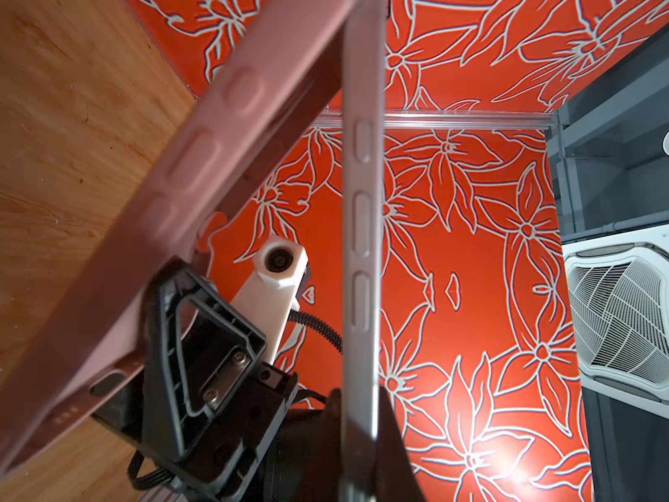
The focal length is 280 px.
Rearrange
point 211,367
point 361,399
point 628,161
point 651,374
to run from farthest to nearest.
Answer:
point 628,161
point 651,374
point 211,367
point 361,399

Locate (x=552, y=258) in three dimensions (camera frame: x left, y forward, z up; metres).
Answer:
(-0.583, 0.715, -0.019)

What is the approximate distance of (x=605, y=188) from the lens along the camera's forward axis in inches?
88.91

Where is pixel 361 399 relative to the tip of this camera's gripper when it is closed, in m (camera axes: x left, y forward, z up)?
(-0.001, -0.032, 0.017)

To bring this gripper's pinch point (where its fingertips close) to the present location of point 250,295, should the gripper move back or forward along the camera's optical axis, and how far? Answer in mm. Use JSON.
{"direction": "forward", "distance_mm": 119}

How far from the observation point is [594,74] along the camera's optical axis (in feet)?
1.916

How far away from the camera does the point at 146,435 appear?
129mm

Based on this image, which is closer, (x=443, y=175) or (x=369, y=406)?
(x=369, y=406)

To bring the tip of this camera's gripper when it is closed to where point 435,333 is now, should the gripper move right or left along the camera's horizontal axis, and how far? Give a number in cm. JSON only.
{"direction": "right", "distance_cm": 24.9}

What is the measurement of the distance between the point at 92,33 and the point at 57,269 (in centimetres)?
28.8

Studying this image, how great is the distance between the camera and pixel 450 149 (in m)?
0.755

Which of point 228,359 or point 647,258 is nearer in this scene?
point 228,359

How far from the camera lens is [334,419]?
78 millimetres

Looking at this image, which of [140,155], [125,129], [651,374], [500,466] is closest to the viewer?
[125,129]

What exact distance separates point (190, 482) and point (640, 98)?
9.149ft

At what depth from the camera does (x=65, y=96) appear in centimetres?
34.6

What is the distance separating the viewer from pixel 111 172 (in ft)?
1.366

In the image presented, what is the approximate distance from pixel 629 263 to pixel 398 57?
1.911 m

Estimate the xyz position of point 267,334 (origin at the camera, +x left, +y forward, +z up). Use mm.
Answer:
(46, 203, -54)

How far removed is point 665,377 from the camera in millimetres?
1380

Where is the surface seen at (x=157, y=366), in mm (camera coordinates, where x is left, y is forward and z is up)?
(70, 118, -42)

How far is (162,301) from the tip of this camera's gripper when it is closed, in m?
0.078

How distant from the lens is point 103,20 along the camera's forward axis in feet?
1.304

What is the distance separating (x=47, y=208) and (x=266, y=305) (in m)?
0.299

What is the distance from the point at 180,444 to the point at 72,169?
37.6 cm

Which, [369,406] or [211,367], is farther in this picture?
[211,367]

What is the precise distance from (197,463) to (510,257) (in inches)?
31.13
